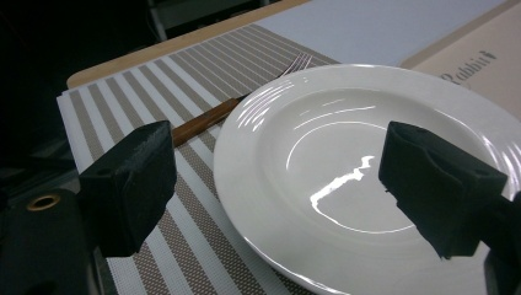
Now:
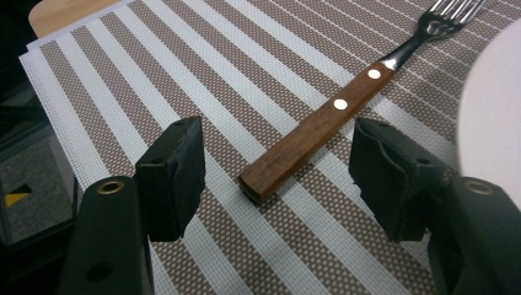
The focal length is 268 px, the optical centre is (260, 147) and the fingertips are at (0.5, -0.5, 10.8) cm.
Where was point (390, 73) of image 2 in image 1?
[237, 102]
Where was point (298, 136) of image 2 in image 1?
[181, 128]
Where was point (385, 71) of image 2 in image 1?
[234, 101]
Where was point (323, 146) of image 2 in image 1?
[196, 136]
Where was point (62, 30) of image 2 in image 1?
[83, 85]
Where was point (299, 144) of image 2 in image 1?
[181, 132]
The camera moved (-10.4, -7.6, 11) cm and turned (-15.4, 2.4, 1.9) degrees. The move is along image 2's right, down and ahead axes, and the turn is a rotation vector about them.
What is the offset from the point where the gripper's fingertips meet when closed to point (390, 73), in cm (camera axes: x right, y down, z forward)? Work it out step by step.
Match in image 1: (237, 102)
Lens distortion: small
With the camera's turn undone = (237, 102) rotated by (15.4, -2.4, -1.9) degrees = (220, 23)
Shift in x = 220 - 390 = -170 px
Pixels from centre = 220 - 260 = -40 px
Depth = (focal length * move right - pixels from centre * move ahead) / shift = (268 * (-10.4) - (-40) * 11) / (-170) = (-2787.2 - (-440)) / (-170) = -2347.2 / (-170) = 13.8 cm
Right of the camera = (x - centre x) * depth / focal length = (390 - 260) * 13.8 / 268 = 6.7 cm
Down from the camera = (y - centre y) * depth / focal length = (73 - 147) * 13.8 / 268 = -3.8 cm
Offset = (right, down, depth) - fingertips = (6.7, -3.8, 13.8) - (0.5, -0.5, 10.8) = (6.2, -3.3, 3.0) cm
Would closing now pinch that exact spot? no
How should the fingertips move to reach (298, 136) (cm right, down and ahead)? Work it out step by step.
Match in image 1: (181, 128)
Lens distortion: small
With the camera's turn undone = (181, 128) rotated by (15.4, -2.4, -1.9) degrees = (162, 55)
Shift in x = 162 - 298 = -136 px
Pixels from centre = 162 - 260 = -98 px
Depth = (focal length * move right - pixels from centre * move ahead) / shift = (268 * (-10.4) - (-98) * 11) / (-136) = (-2787.2 - (-1078)) / (-136) = -1709.2 / (-136) = 12.6 cm
Right of the camera = (x - centre x) * depth / focal length = (298 - 260) * 12.6 / 268 = 1.8 cm
Down from the camera = (y - centre y) * depth / focal length = (136 - 147) * 12.6 / 268 = -0.5 cm
Offset = (right, down, depth) - fingertips = (1.8, -0.5, 12.6) - (0.5, -0.5, 10.8) = (1.3, 0.0, 1.8) cm
Would closing now pinch that exact spot? no
